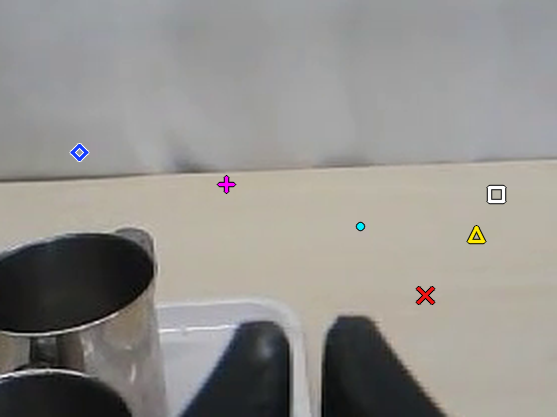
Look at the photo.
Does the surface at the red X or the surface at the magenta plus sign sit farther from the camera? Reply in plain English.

The surface at the magenta plus sign, by depth.

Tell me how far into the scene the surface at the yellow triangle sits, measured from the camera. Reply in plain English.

Estimated at 62 cm.

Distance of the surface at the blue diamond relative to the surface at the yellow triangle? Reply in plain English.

Somewhere around 29 cm.

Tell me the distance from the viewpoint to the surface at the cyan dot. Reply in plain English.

About 64 cm.

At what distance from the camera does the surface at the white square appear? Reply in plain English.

Somewhere near 67 cm.

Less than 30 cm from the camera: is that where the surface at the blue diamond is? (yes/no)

No.

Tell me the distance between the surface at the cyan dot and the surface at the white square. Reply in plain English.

approx 10 cm

